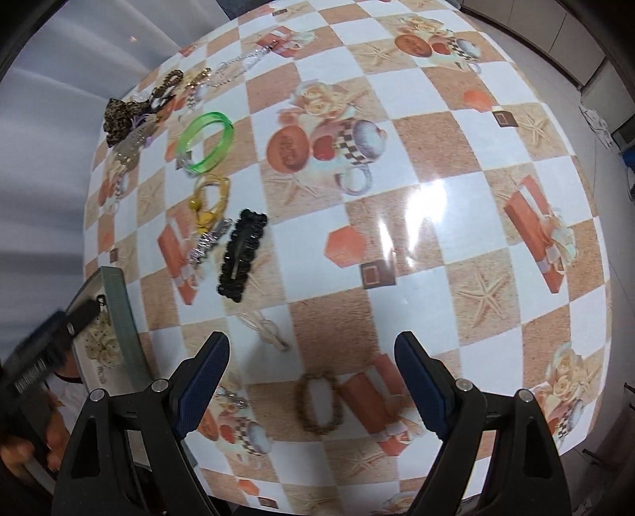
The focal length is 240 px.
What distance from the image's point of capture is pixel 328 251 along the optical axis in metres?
0.191

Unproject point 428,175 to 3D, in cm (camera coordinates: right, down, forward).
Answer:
(9.5, -7.7, 17.0)

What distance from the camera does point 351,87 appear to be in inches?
7.44

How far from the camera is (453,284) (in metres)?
0.164

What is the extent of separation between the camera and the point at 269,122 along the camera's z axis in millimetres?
211

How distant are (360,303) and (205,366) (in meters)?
0.127

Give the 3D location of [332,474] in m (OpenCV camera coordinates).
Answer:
(0.022, 0.202, 0.180)

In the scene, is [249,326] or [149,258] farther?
[149,258]

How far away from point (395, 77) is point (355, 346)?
25.8 centimetres

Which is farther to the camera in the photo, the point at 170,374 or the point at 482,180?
the point at 170,374

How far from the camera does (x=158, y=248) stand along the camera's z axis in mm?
243

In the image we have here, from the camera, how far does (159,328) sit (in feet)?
0.787

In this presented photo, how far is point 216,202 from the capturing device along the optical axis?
0.222m

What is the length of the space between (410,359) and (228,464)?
0.271 meters

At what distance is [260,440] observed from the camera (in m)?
0.201

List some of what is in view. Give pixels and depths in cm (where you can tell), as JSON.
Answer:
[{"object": "black hair clip", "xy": [242, 254], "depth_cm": 20.2}, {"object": "brown bead bracelet", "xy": [320, 401]}]

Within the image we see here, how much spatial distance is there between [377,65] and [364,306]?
0.244 metres

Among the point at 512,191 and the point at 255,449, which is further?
the point at 255,449
